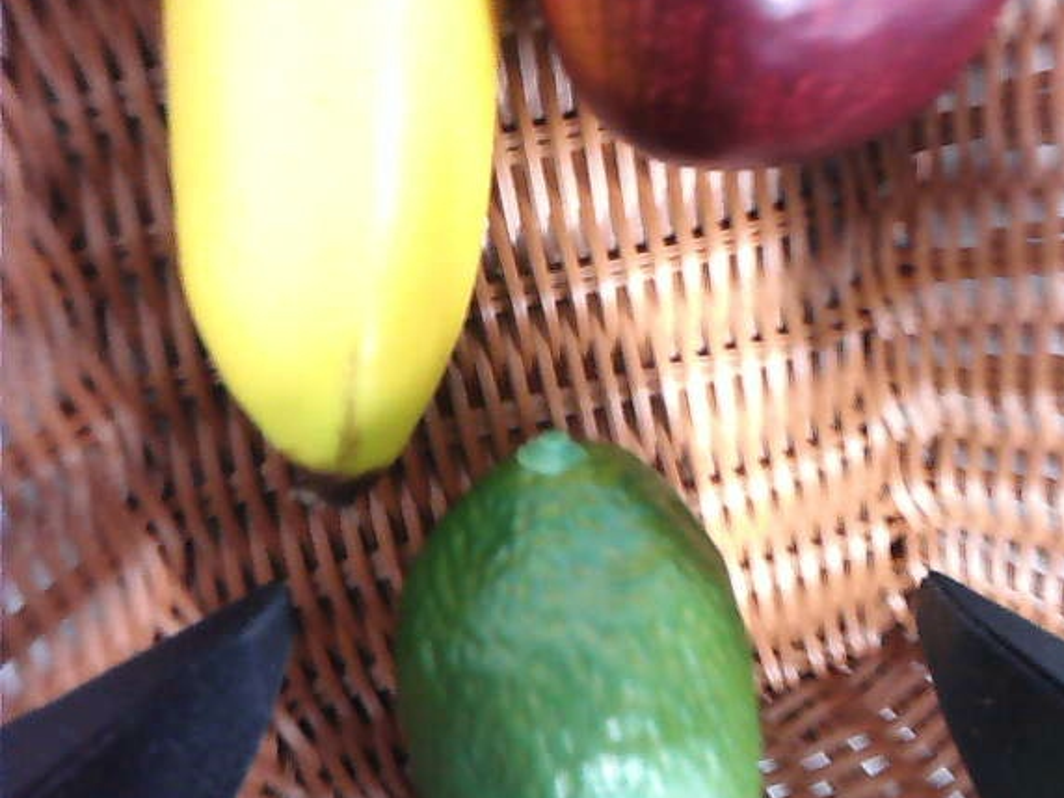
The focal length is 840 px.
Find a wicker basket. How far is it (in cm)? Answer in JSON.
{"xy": [782, 434], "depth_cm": 16.5}
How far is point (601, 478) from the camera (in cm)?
12.5
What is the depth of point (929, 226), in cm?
14.3
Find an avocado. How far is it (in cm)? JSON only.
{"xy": [579, 653], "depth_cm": 10.9}
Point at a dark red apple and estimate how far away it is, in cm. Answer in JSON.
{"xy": [774, 34], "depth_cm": 9.5}
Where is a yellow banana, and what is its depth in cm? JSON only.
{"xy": [330, 190], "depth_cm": 10.4}
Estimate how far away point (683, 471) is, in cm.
16.5
